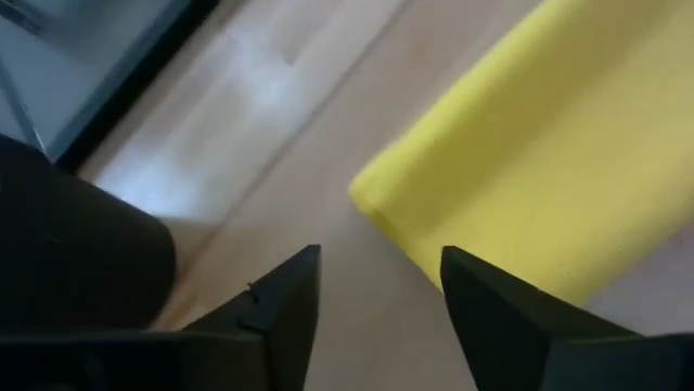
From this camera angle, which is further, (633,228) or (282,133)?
(282,133)

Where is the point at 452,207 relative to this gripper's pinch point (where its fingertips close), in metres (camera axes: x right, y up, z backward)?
(0.035, 0.015, -0.044)

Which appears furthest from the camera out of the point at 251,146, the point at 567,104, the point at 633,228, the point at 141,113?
the point at 141,113

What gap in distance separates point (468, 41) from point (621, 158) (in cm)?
9.3

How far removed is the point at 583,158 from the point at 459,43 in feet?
0.288

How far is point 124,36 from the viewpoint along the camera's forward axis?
28.5cm

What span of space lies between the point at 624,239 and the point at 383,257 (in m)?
0.095

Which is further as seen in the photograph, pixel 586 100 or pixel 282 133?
pixel 282 133

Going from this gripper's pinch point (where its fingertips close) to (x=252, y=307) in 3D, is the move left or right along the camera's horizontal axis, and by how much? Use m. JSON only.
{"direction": "left", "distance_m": 0.029}

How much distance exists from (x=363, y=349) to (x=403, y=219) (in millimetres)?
62

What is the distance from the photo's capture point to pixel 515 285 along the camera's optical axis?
7.7 cm

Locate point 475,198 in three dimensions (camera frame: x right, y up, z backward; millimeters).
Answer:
(54, 0, -152)

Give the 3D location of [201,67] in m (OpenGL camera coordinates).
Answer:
(-0.107, 0.094, -0.252)

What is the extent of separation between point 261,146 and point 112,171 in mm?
129

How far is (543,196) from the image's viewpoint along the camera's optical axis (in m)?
0.142

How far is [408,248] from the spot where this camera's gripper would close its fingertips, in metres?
0.049

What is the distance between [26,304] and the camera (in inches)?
5.22

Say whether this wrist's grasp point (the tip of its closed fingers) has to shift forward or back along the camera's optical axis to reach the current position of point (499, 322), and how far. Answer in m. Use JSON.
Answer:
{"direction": "back", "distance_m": 0.038}

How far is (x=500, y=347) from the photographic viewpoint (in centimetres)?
7.2

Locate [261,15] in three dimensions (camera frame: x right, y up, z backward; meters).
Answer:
(-0.062, 0.128, -0.245)

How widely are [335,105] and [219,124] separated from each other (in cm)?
8.3

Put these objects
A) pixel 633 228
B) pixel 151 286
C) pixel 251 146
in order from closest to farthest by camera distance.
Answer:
pixel 633 228
pixel 151 286
pixel 251 146

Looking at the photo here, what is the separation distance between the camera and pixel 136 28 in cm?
27.9

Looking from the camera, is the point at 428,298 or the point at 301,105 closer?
the point at 428,298

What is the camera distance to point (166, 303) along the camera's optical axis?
0.676ft

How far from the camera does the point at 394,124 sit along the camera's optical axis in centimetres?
18.6

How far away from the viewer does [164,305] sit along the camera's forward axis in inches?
8.09
